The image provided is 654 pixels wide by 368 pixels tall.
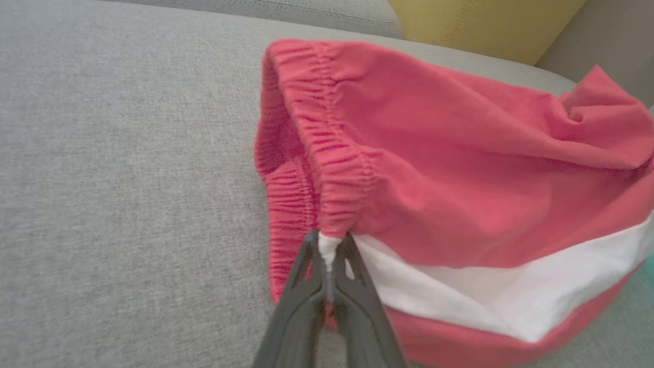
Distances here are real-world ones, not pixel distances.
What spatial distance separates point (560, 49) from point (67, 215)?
0.880 meters

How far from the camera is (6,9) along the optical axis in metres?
0.211

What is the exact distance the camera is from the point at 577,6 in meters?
0.612

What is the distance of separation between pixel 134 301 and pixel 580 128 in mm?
226

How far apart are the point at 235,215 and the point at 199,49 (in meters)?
0.150

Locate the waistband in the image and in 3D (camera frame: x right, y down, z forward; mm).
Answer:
[327, 133], at (0, -16, 103)

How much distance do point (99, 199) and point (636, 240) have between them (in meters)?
0.244

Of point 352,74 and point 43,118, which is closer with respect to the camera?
point 352,74

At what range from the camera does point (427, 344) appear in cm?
11.0

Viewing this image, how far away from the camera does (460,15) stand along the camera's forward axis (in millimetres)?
567

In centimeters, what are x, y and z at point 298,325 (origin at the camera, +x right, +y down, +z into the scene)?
(-0.6, 3.1, 6.6)

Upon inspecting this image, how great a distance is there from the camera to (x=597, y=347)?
0.156 m

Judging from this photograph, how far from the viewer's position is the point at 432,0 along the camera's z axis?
0.590 m

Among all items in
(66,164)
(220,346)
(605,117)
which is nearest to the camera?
(220,346)

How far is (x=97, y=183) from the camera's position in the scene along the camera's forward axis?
0.131m

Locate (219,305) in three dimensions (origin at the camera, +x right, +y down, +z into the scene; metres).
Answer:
(-0.040, 0.045, 0.113)

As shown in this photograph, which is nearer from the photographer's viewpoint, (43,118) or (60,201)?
(60,201)

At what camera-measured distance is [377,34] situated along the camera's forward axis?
561 mm
